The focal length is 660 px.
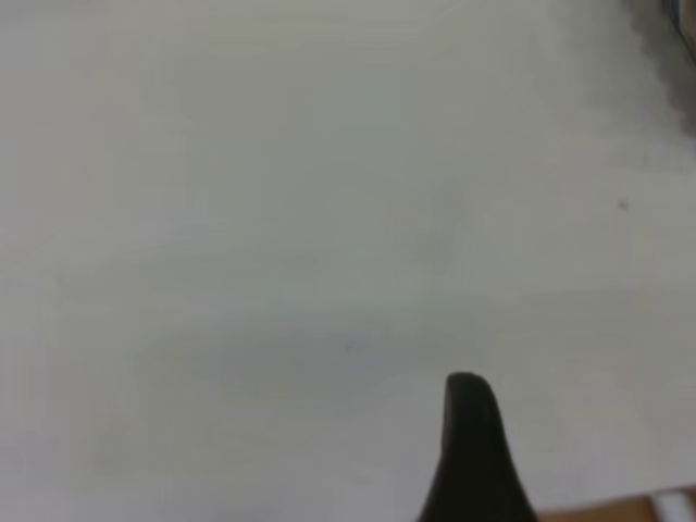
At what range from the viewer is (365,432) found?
1.540ft

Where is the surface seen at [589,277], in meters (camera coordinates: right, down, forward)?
(0.192, 0.007, 0.550)

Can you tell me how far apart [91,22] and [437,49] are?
0.33 m

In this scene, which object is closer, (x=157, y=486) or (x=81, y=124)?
(x=157, y=486)

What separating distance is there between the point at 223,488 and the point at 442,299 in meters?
0.21

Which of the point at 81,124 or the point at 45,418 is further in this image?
the point at 81,124

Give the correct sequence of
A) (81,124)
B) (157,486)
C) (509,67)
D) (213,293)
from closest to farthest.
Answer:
(157,486) < (213,293) < (81,124) < (509,67)

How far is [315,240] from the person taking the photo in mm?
545

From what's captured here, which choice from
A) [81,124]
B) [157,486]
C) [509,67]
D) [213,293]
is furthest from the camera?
[509,67]

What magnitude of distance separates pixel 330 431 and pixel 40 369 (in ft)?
0.68

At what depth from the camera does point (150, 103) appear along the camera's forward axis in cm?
59.9

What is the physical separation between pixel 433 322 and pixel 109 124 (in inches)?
12.91

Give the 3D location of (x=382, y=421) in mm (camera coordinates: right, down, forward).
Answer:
(19, 109, 475)

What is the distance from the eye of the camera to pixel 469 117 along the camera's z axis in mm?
627

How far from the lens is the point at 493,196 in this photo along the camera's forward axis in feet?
1.92

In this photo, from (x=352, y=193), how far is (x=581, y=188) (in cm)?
20.5

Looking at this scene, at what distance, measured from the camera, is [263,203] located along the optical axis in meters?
0.56

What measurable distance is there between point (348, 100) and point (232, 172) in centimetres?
13.5

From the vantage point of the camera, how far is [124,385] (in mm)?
472

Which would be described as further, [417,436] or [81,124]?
[81,124]

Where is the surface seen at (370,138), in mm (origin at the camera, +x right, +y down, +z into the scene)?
(13, -118, 604)

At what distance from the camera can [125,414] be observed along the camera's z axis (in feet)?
1.52

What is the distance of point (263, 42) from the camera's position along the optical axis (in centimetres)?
64.8
